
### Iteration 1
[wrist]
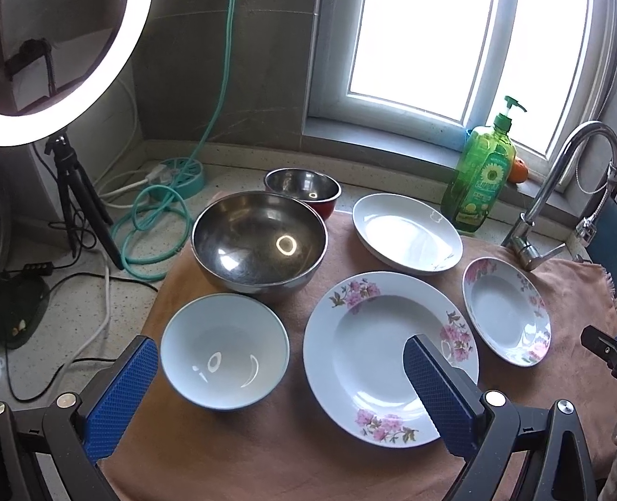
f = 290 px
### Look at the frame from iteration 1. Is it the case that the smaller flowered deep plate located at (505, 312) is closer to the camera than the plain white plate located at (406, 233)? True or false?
True


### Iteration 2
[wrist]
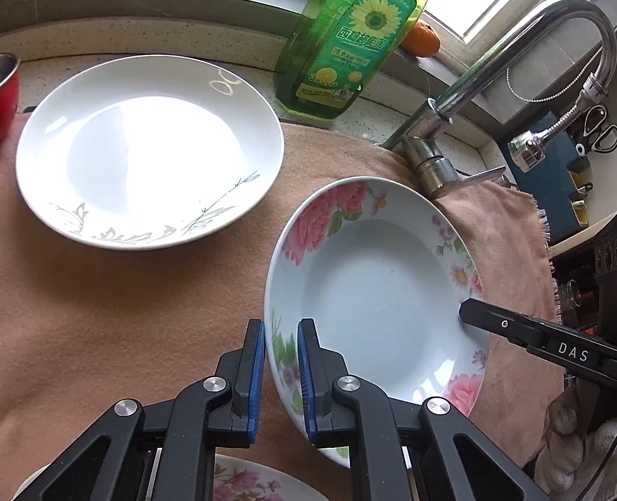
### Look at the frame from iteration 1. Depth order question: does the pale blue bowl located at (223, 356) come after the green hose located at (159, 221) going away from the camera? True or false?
False

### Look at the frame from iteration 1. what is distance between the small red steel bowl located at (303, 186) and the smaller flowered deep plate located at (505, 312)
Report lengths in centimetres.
36.8 cm


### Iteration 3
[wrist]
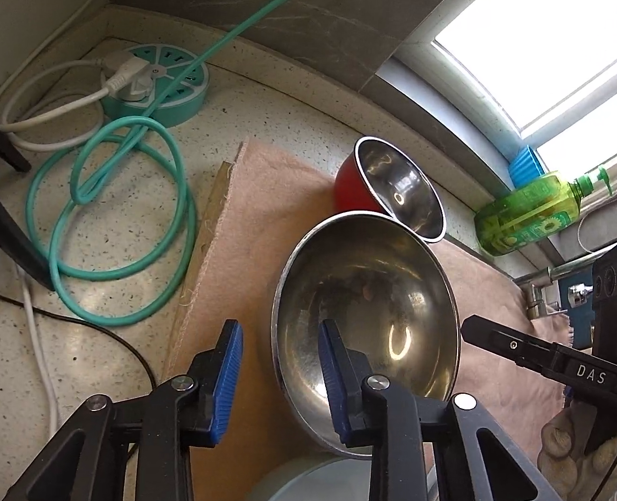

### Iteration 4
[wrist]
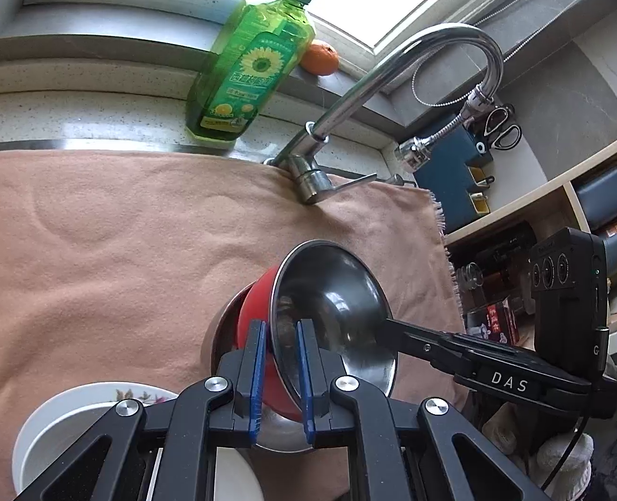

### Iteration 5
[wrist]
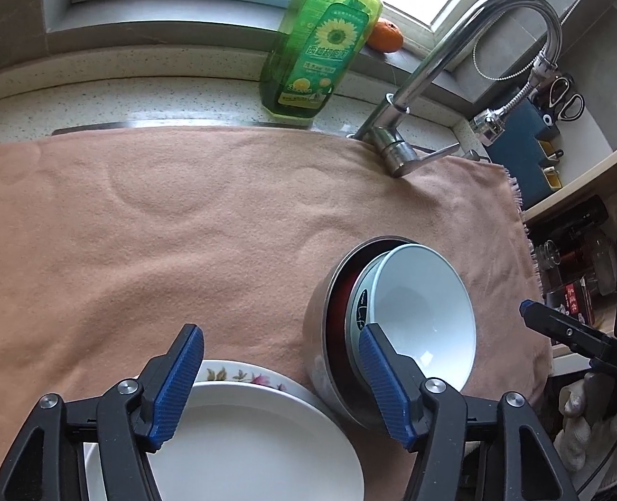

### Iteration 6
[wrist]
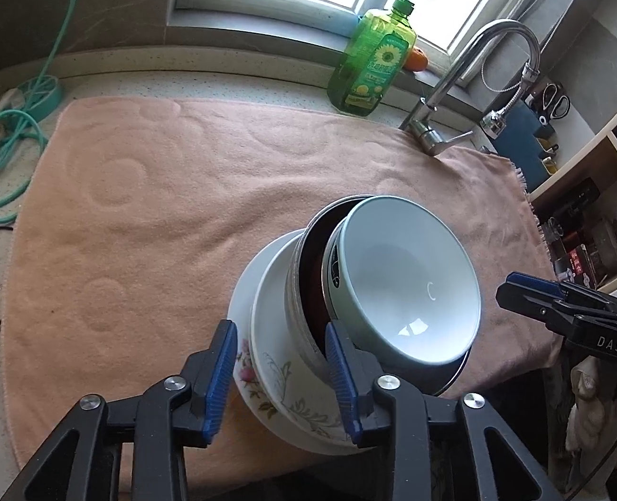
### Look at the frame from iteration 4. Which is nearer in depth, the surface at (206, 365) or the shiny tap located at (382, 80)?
The surface at (206, 365)

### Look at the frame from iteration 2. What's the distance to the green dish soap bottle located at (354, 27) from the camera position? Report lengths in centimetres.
19.9 cm

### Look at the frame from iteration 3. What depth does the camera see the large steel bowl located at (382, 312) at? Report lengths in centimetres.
19.0 cm

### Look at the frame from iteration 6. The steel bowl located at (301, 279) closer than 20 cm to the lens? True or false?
True

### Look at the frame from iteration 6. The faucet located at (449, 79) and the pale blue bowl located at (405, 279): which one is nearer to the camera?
The pale blue bowl

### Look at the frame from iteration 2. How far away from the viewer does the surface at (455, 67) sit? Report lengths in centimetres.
44.8 cm

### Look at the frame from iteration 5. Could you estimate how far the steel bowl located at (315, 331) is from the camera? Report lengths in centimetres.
16.8 cm

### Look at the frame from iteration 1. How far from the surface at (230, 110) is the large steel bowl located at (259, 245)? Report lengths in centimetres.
32.4 cm

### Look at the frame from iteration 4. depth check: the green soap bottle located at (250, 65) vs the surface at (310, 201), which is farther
The surface at (310, 201)

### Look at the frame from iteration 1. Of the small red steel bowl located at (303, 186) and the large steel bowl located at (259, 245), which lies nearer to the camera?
The large steel bowl

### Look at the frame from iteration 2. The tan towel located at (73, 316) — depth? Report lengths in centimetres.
11.2 cm

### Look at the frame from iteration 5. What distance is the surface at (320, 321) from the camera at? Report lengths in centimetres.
16.2 cm

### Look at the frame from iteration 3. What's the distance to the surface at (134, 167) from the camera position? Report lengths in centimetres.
21.0 cm

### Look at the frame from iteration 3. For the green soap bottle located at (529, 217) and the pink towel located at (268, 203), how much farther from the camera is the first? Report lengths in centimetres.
15.3 cm

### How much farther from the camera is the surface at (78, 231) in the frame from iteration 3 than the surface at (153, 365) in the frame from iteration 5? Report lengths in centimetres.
9.0 cm

